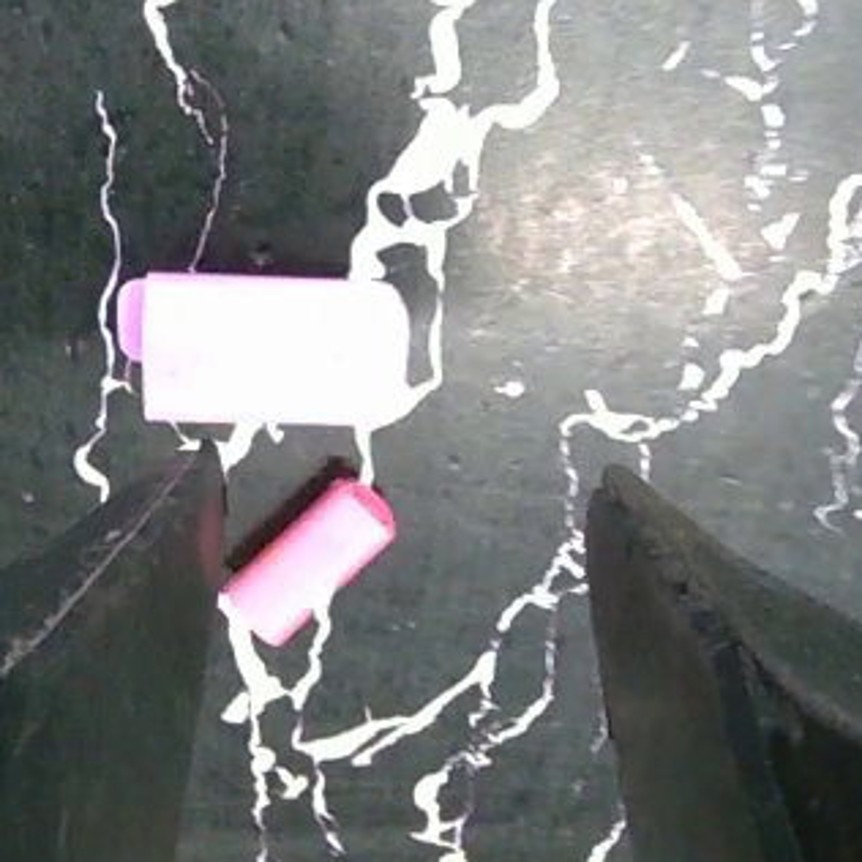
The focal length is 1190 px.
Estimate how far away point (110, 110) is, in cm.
17.7
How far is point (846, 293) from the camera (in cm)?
20.4
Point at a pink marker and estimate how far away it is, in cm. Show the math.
Location: (345, 527)
Edge pixels: (246, 624), (378, 497)
Apparent size = √((378 − 246)² + (624 − 497)²) = 183 px
Actual size ≈ 3.4 cm
Distance from the camera = focal length × actual size ÷ apparent size = 1190 × 3.4 ÷ 183 = 22.1 cm
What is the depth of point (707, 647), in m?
0.09
